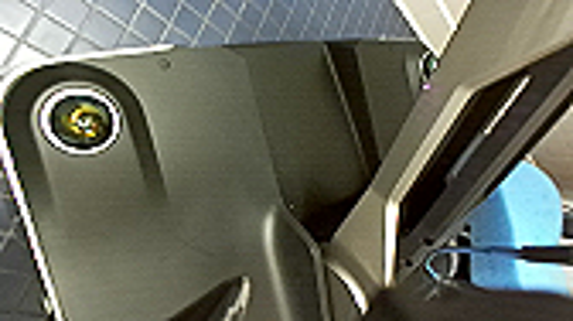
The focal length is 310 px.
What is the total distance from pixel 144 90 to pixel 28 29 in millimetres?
315

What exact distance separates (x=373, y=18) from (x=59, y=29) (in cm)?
77.1

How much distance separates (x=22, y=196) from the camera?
0.226m

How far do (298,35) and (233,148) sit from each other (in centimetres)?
50.1

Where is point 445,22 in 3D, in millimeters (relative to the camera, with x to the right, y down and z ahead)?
(514, -464, 961)

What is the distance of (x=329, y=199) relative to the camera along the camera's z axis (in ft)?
1.440

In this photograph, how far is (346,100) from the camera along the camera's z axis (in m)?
0.481

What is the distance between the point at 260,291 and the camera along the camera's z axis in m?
0.333

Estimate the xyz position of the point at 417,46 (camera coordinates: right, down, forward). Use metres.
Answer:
(0.236, -0.214, 0.531)

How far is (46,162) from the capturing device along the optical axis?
0.233 metres

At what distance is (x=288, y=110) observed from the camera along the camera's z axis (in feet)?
1.384

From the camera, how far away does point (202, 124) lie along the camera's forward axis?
307mm

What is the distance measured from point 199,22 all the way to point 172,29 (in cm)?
5.8

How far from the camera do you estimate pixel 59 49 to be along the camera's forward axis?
45.7 centimetres

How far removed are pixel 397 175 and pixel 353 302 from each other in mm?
141

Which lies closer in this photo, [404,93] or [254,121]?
[254,121]

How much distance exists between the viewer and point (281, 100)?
42.0cm

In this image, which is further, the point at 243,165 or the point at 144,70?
the point at 243,165

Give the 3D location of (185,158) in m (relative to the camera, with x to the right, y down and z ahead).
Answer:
(-0.093, -0.010, 0.295)

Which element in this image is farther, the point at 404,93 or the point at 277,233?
the point at 404,93

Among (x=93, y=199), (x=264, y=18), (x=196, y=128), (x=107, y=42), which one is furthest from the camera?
(x=264, y=18)

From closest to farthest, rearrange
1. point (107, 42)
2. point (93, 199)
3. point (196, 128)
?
point (93, 199) → point (196, 128) → point (107, 42)
